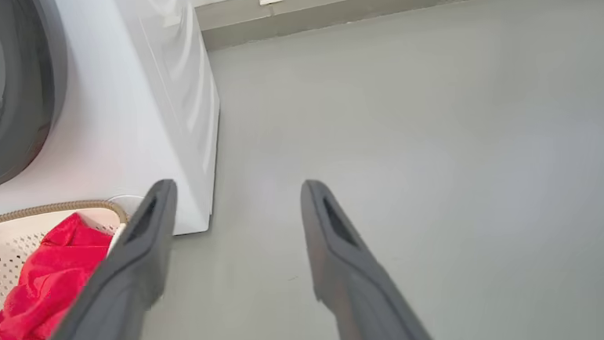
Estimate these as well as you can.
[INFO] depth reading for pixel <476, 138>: 31 in.
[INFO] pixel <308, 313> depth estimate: 21 in.
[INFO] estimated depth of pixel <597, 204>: 25 in.
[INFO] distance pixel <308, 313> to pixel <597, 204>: 18 in.
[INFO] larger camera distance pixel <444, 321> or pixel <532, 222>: Pixel <532, 222>.
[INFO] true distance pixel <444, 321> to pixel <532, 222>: 8 in.
